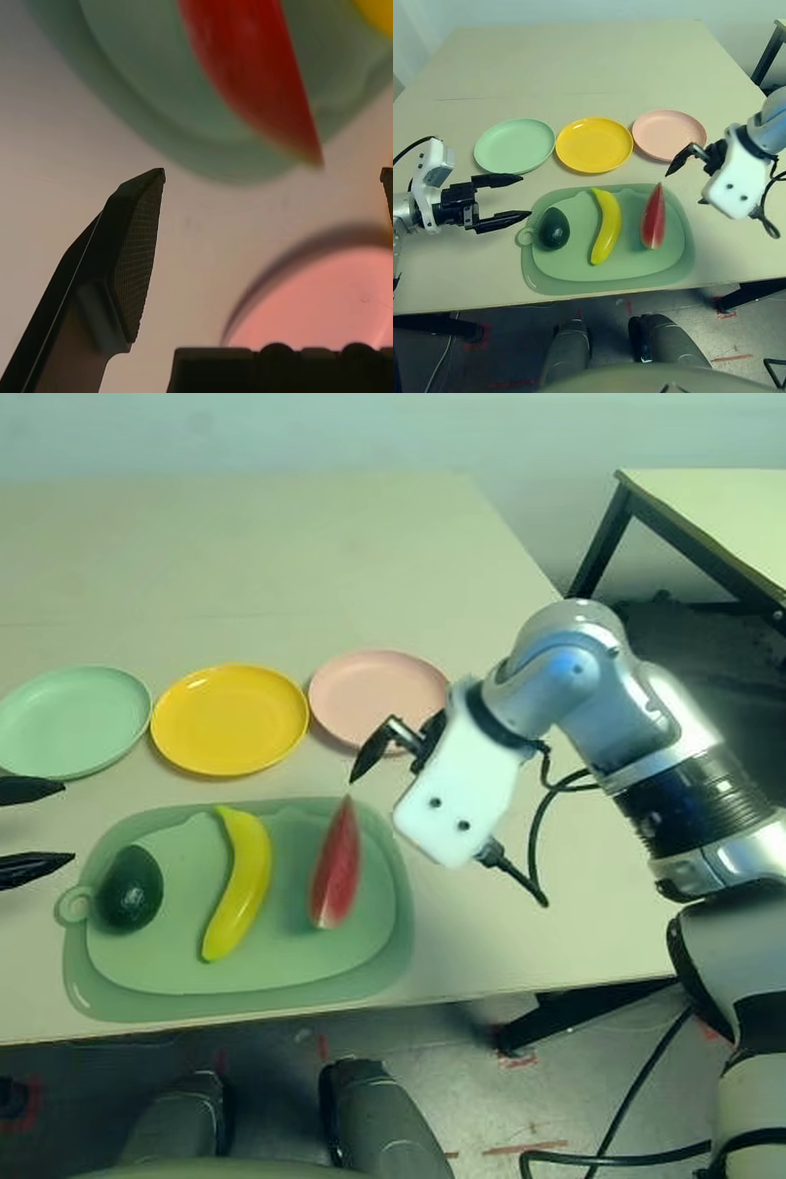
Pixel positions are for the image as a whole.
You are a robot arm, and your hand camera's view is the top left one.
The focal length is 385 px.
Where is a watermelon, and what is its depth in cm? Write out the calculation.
Pixel: (236, 33)
Endpoints: (197, 59), (289, 33)
Size in the image = sqrt((289 - 197)^2 + (59 - 33)^2) = 96 px
Physical size: about 5.5 cm
Distance = focal length * physical size / size in the image = 385 * 5.5 / 96 = 22.1 cm
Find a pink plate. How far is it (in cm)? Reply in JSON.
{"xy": [333, 300], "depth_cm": 32.2}
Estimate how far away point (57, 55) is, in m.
0.18
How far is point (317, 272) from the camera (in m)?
0.30
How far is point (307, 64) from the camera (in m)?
0.23
